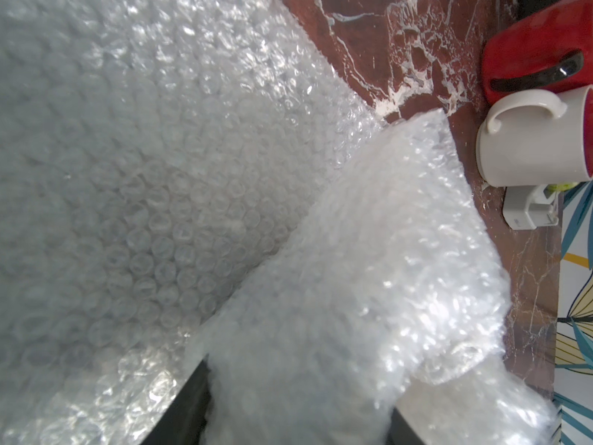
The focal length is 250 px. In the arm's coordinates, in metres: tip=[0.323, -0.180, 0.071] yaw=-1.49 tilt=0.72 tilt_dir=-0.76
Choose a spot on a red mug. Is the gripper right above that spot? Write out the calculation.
Red mug: pixel (540, 58)
Going straight down, the gripper lands at: (228, 317)
Gap right in the picture ≈ 0.297 m
Gap up in the picture ≈ 0.196 m
Picture right, in the arm's axes = (cos(yaw), sin(yaw)) = (cos(-1.49), sin(-1.49)) = (0.081, -0.997)
Picture up, in the arm's axes = (-sin(yaw), cos(yaw)) = (0.997, 0.081)
Move = gap right × picture right + gap up × picture up = 0.297 × (0.081, -0.997) + 0.196 × (0.997, 0.081) = (0.219, -0.280) m
New position = tip + move = (0.323, -0.180) + (0.219, -0.280) = (0.542, -0.460) m
Distance to move = √(0.219² + (-0.280)²) = 0.355 m
Lined up (within 0.02 m)? 0.355 ≥ 0.02, so no
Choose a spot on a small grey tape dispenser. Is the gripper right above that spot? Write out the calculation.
Small grey tape dispenser: pixel (528, 208)
Going straight down, the gripper lands at: (228, 317)
Gap right in the picture ≈ 0.392 m
Gap up in the picture ≈ 0.061 m
Picture right, in the arm's axes = (cos(yaw), sin(yaw)) = (cos(-1.49), sin(-1.49)) = (0.081, -0.997)
Picture up, in the arm's axes = (-sin(yaw), cos(yaw)) = (0.997, 0.081)
Move = gap right × picture right + gap up × picture up = 0.392 × (0.081, -0.997) + 0.061 × (0.997, 0.081) = (0.093, -0.386) m
New position = tip + move = (0.323, -0.180) + (0.093, -0.386) = (0.416, -0.566) m
Distance to move = √(0.093² + (-0.386)²) = 0.397 m
Lined up (within 0.02 m)? 0.397 ≥ 0.02, so no
